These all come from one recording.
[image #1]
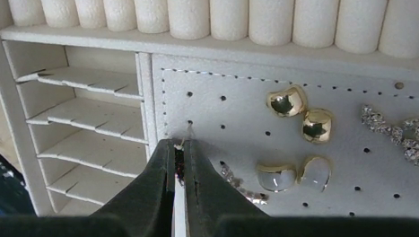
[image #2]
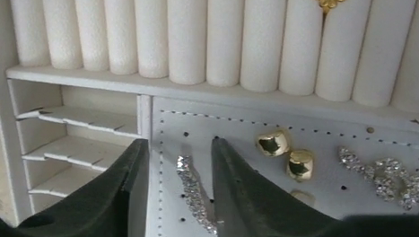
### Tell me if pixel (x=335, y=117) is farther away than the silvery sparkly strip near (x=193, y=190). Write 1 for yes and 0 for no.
0

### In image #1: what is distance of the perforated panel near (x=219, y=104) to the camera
About 138 mm from the camera.

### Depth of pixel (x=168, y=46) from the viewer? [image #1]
Estimated at 130 mm.

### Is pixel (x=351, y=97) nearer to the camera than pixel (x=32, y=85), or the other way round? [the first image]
Should be pixel (x=351, y=97).

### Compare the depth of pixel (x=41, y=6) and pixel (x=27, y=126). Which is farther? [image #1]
Pixel (x=27, y=126) is farther.

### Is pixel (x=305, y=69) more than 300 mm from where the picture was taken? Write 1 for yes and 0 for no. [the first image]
0

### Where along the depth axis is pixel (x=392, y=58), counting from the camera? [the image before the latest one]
Estimated at 116 mm.

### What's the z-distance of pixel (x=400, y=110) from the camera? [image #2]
Around 135 mm.

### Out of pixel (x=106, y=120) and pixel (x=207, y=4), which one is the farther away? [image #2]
Pixel (x=106, y=120), it's more distant.

